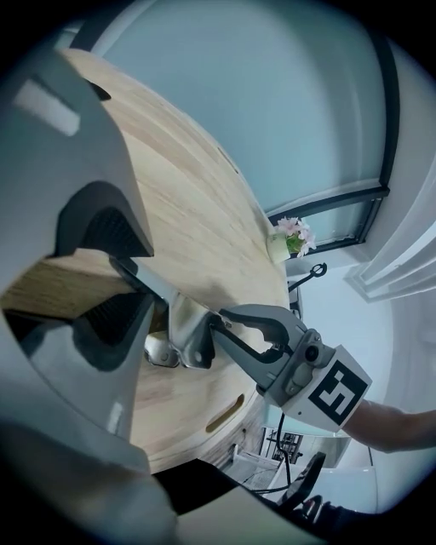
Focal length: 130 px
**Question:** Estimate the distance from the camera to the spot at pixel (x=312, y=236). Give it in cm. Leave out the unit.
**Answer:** 37.2

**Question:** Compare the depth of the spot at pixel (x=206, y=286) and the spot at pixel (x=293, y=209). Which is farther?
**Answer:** spot at pixel (x=293, y=209)

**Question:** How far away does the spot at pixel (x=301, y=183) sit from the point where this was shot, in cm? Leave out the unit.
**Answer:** 72.2

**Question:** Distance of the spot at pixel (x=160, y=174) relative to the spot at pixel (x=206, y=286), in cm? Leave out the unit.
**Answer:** 16.6

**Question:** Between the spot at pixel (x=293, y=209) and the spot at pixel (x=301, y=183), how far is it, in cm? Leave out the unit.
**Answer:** 23.0

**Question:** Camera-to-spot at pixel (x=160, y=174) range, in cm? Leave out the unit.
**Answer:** 13.9

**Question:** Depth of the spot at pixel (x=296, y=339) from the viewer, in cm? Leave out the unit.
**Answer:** 13.2

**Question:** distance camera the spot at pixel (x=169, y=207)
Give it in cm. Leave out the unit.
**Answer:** 14.6

